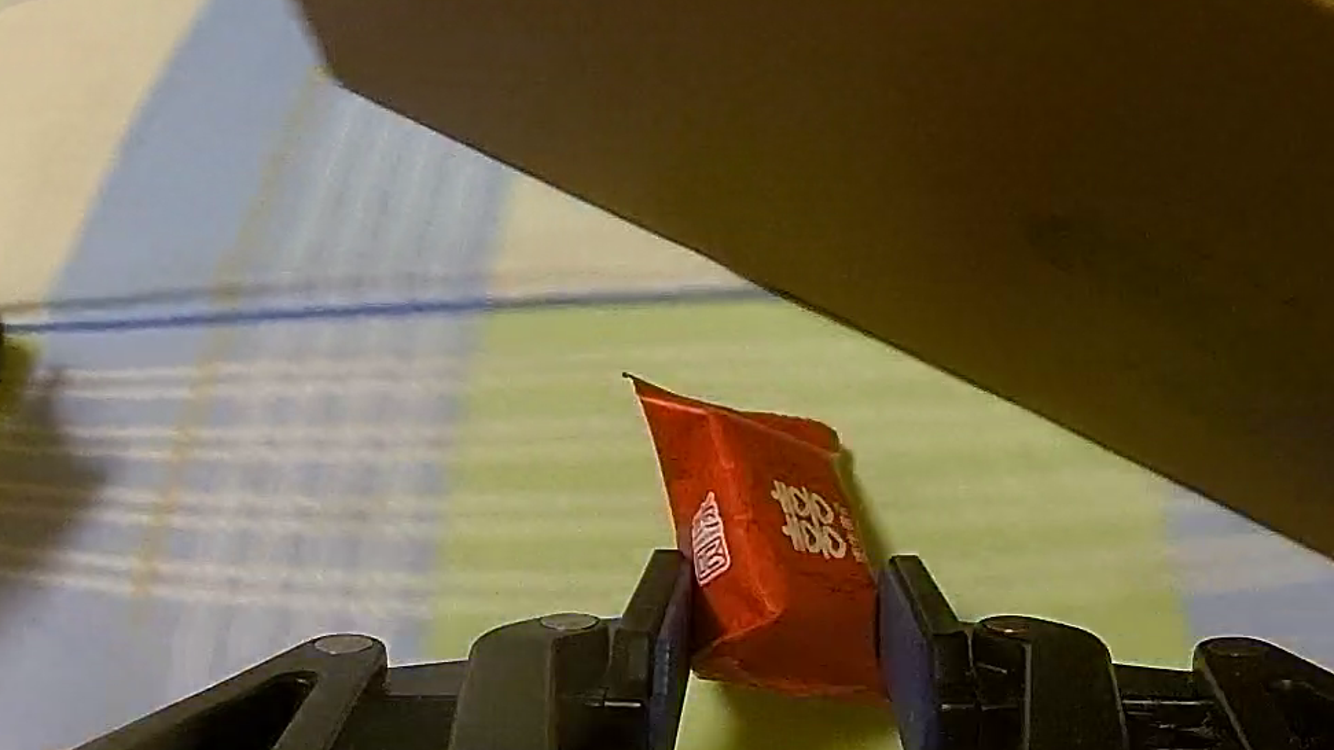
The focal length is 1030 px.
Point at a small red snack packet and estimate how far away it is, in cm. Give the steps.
Position in the image: (768, 533)
Edges: (684, 552), (852, 516)
Size in pixels = sqrt((852 - 684)**2 + (552 - 516)**2) = 172 px
Actual size ~ 2.5 cm
Depth = focal length * actual size / size in pixels = 1030 * 2.5 / 172 = 15.0 cm
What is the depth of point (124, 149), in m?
0.28
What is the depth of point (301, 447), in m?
0.22
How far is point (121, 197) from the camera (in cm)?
26.8
